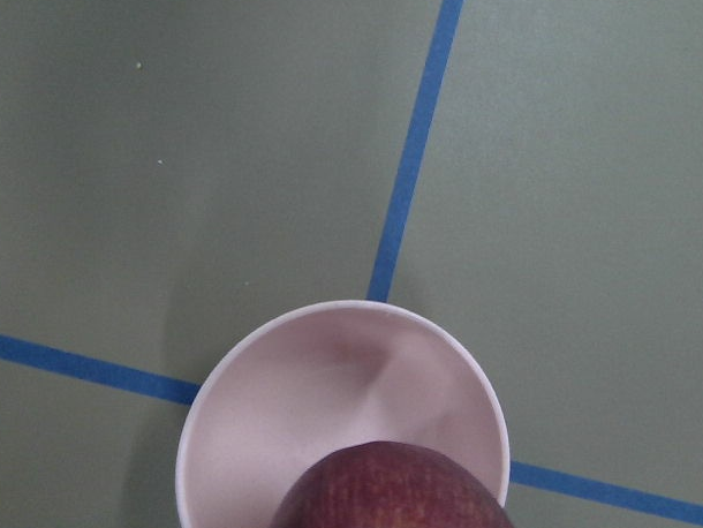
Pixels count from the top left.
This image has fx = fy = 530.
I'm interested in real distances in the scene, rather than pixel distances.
Pixel (406, 344) and pixel (443, 112) sit about 11.4 cm from each other.
The z-distance from the camera to pixel (406, 344) is 22.8 cm.
Pixel (604, 54) and pixel (99, 217) are 25.7 cm apart.
